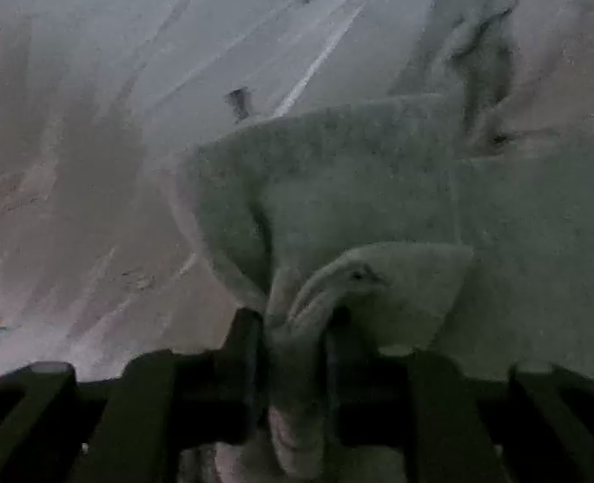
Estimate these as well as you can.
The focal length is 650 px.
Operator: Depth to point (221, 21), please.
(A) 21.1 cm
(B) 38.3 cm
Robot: B
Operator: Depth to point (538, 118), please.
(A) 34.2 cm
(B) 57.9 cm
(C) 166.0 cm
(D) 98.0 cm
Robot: A
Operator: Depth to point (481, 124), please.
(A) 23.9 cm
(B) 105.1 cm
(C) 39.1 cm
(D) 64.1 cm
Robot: C
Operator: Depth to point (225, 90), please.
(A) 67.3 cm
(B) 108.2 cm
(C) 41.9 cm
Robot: C
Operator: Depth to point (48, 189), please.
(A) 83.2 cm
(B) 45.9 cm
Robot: B
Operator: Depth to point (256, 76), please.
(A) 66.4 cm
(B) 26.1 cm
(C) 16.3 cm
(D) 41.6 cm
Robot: D
